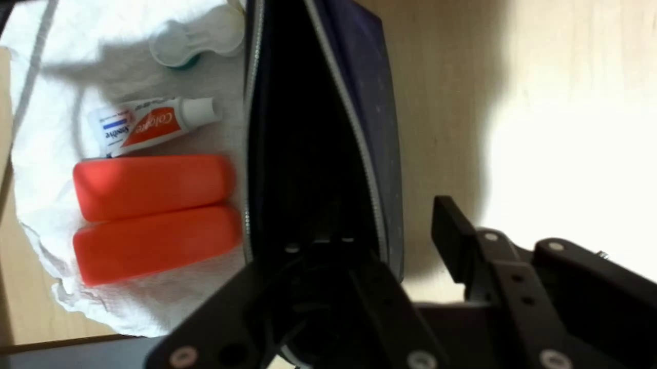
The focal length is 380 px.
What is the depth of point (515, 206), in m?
0.246
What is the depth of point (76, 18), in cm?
26.9
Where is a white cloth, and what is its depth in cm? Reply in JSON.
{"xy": [56, 205], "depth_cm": 26.9}
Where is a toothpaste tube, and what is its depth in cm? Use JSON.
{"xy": [154, 123], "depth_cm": 24.9}
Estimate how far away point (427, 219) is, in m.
0.254
